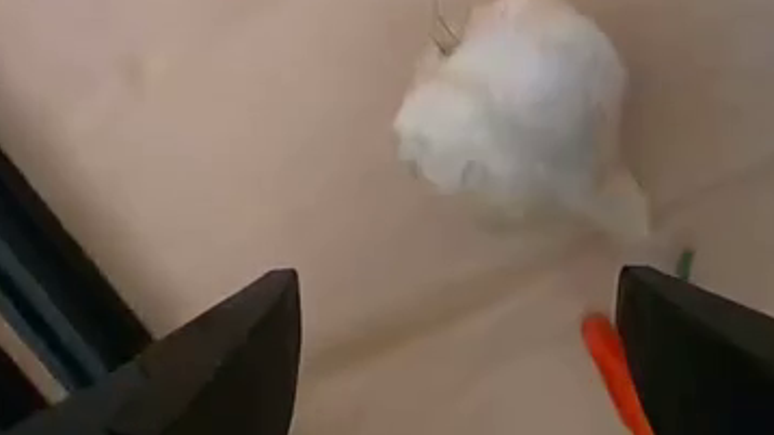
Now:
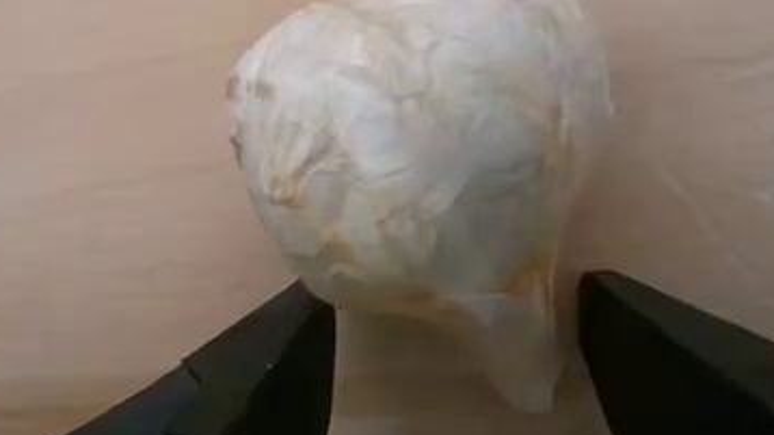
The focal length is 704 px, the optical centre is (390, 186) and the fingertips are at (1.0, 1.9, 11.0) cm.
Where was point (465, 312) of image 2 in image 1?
[578, 211]
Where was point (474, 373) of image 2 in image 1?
[593, 232]
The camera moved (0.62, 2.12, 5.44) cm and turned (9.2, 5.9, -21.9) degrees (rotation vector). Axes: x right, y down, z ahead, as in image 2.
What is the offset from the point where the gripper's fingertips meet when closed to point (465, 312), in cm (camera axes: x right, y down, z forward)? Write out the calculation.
Match in image 1: (578, 211)
Lens distortion: small
Without the rotation = (578, 211) rotated by (-9.2, -5.9, 21.9) degrees = (463, 377)
Parallax in y = 377 − 312 = 65 px
Pixels from centre = 377 − 186 = 191 px
Depth = (focal length × move down − pixels from centre × move ahead) ÷ parallax = (704 × 2.12 − 191 × 5.44) ÷ 65 = (1492.48 − 1039.04) ÷ 65 = 453.44 ÷ 65 = 7.0 cm
Right of the camera = (x − centre x) × depth ÷ focal length = (465 − 390) × 7.0 ÷ 704 = 0.7 cm
Down from the camera = (y − centre y) × depth ÷ focal length = (312 − 186) × 7.0 ÷ 704 = 1.3 cm
From the fingertips = (right, down, depth) − fingertips = (0.7, 1.3, 7.0) − (1.0, 1.9, 11.0) = (-0.3, -0.6, -4.0) cm
Would closing now pinch that exact spot? no
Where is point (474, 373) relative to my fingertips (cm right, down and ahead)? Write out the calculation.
Match in image 1: (593, 232)
Lens distortion: small
Without the rotation = (593, 232) rotated by (-9.2, -5.9, 21.9) degrees = (470, 403)
Parallax in y = 403 − 373 = 30 px
Pixels from centre = 403 − 186 = 217 px
Depth = (focal length × move down − pixels from centre × move ahead) ÷ parallax = (704 × 2.12 − 217 × 5.44) ÷ 30 = (1492.48 − 1180.48) ÷ 30 = 312 ÷ 30 = 10.4 cm
Right of the camera = (x − centre x) × depth ÷ focal length = (474 − 390) × 10.4 ÷ 704 = 1.2 cm
Down from the camera = (y − centre y) × depth ÷ focal length = (373 − 186) × 10.4 ÷ 704 = 2.8 cm
From the fingertips = (right, down, depth) − fingertips = (1.2, 2.8, 10.4) − (1.0, 1.9, 11.0) = (0.2, 0.9, -0.6) cm
Would closing now pinch that exact spot? yes
